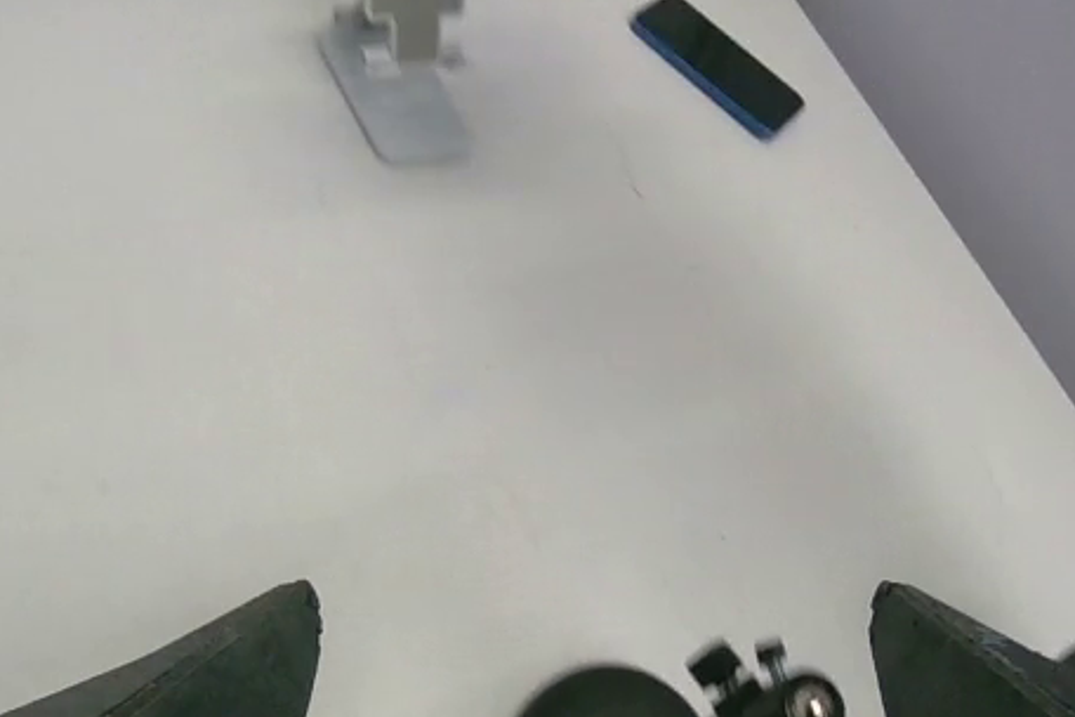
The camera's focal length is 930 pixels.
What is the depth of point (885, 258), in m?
0.72
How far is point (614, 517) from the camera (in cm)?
52.6
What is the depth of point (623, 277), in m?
0.60
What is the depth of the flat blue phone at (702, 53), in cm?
73.5
